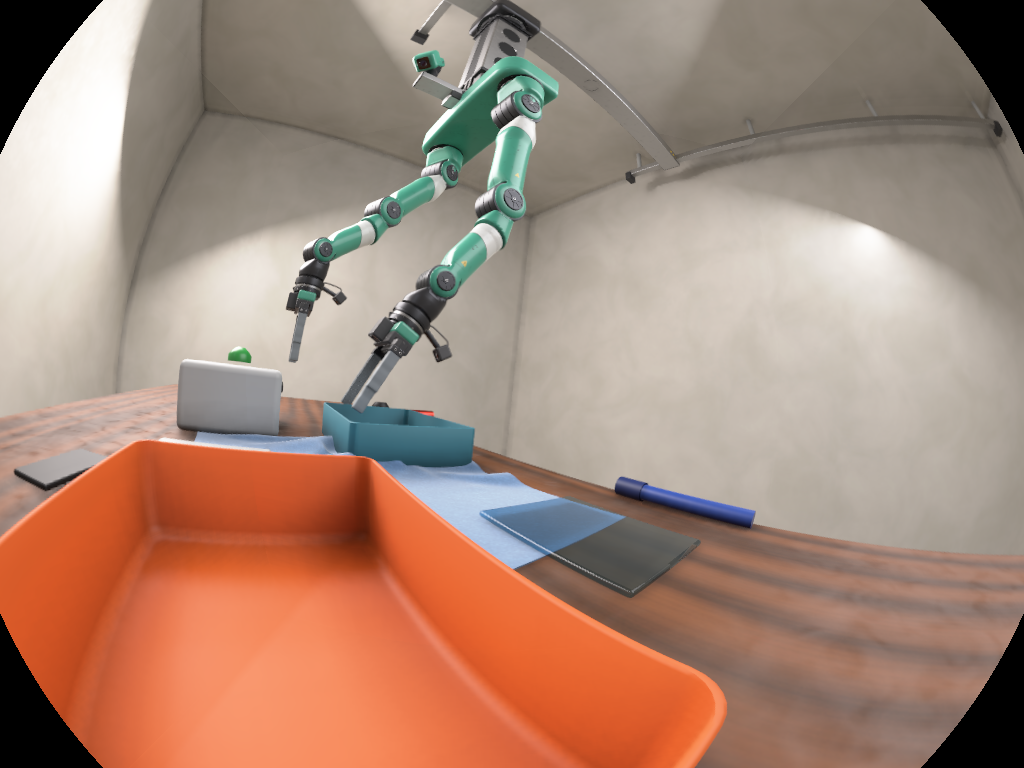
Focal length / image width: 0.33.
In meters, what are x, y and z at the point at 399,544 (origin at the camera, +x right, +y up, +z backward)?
(-0.047, -0.067, -0.125)

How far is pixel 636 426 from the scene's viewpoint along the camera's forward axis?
6.573ft

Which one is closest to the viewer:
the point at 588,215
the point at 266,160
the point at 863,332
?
the point at 863,332

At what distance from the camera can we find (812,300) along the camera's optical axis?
47.29 inches

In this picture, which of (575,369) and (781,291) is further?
(575,369)

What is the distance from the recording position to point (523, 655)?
0.064 meters

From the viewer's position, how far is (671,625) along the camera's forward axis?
0.357 feet

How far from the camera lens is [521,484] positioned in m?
0.338

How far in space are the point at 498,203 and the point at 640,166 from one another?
1905 millimetres

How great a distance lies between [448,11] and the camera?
2.855 feet

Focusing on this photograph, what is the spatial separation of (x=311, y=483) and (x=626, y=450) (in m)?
2.099

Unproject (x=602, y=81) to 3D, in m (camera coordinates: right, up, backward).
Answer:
(0.442, 1.477, -1.141)

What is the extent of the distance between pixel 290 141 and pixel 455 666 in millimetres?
2840

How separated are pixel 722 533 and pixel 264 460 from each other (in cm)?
31.0

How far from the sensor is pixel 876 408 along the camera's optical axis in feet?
2.976

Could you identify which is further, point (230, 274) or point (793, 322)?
point (230, 274)

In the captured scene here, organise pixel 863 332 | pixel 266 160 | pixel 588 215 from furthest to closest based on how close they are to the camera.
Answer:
pixel 588 215, pixel 266 160, pixel 863 332

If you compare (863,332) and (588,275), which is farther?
(588,275)

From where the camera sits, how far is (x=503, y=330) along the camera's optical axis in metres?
2.890

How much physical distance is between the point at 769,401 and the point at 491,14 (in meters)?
2.156

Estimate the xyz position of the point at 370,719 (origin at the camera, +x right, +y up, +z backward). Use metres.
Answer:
(-0.037, -0.088, -0.051)

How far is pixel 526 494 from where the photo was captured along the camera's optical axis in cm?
30.9

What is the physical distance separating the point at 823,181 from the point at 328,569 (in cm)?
238.2
